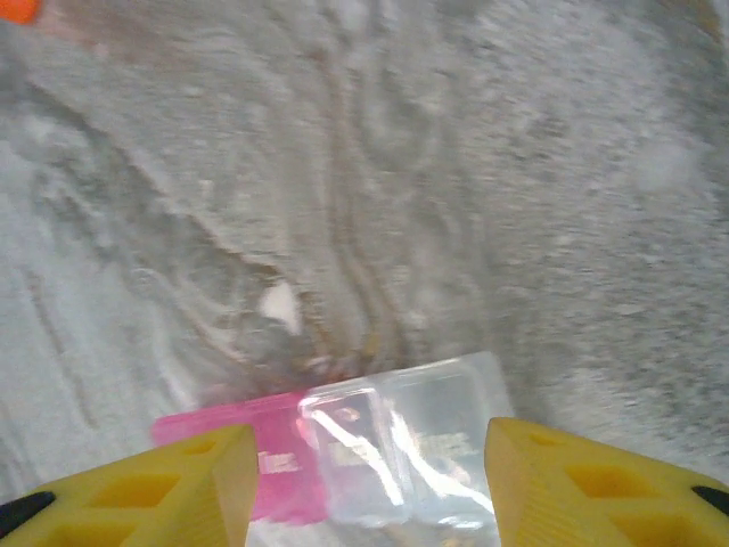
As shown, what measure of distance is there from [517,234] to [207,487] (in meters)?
0.096

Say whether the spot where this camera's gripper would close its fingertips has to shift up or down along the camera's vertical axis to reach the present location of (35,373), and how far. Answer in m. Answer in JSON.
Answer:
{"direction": "down", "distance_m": 0.030}

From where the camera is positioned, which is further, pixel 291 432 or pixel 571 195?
pixel 291 432

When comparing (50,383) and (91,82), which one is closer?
(91,82)

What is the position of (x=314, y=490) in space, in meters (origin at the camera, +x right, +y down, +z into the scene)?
(-0.016, 0.066, 0.135)

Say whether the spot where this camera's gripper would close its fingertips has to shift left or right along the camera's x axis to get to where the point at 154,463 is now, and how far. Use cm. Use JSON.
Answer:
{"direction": "left", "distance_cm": 3.6}

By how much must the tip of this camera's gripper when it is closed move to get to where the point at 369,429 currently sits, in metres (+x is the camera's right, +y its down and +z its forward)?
(0.000, 0.009, 0.035)

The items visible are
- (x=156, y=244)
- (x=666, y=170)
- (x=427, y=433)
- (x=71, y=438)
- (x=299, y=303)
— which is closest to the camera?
(x=666, y=170)

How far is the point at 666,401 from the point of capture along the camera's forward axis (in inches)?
4.13

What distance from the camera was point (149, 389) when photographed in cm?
22.0

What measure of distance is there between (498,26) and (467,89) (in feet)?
0.059

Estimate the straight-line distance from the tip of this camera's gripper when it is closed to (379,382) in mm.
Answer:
37

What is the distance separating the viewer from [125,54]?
221 mm

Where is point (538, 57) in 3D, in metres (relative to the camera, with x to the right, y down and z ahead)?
(0.046, -0.058, 0.118)

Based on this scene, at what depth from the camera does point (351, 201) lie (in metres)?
0.152

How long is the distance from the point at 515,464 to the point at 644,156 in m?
0.079

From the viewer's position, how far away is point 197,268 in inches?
7.74

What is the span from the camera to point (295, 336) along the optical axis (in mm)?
167

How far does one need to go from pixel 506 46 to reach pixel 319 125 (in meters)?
0.067

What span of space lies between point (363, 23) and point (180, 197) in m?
0.111

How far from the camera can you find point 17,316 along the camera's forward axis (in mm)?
301

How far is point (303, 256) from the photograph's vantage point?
164 mm

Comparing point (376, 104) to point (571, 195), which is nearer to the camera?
point (571, 195)

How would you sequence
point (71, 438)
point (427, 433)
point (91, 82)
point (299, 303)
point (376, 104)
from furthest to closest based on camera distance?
1. point (71, 438)
2. point (91, 82)
3. point (299, 303)
4. point (376, 104)
5. point (427, 433)

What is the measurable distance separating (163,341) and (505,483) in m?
0.179

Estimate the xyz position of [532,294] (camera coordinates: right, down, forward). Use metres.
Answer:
(0.045, 0.006, 0.121)

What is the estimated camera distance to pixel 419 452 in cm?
12.4
